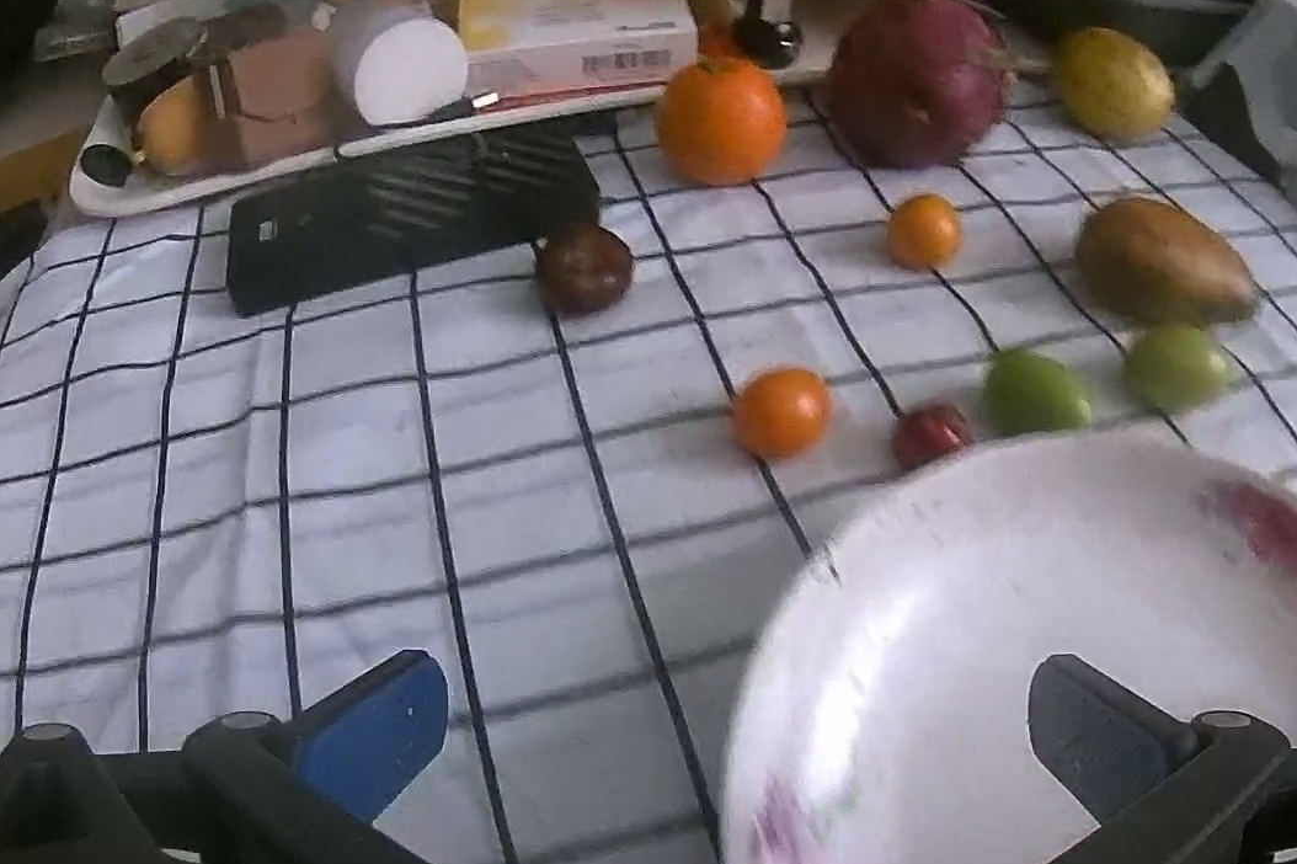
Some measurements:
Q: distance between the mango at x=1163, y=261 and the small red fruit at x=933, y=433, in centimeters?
About 12.2 centimeters apart.
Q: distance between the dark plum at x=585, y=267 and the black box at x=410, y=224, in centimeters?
About 8.1 centimeters apart.
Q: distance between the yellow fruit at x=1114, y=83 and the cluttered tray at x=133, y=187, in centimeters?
About 45.6 centimeters apart.
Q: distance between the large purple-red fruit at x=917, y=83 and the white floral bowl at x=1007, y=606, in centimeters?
About 21.1 centimeters apart.
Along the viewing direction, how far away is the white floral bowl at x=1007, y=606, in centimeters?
Roughly 22.7 centimeters from the viewpoint.
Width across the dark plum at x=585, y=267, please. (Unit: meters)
Something like 0.033 meters.
